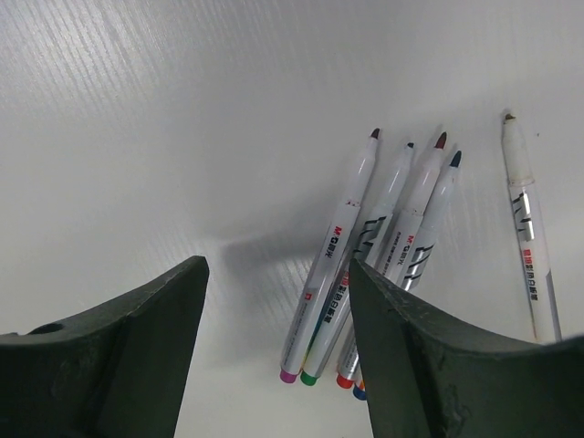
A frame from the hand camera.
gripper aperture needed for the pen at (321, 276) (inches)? about 0.4 inches
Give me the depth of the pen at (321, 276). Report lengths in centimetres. about 16.8 centimetres
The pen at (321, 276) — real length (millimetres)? about 131 millimetres
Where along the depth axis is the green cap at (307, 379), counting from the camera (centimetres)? about 18.6 centimetres
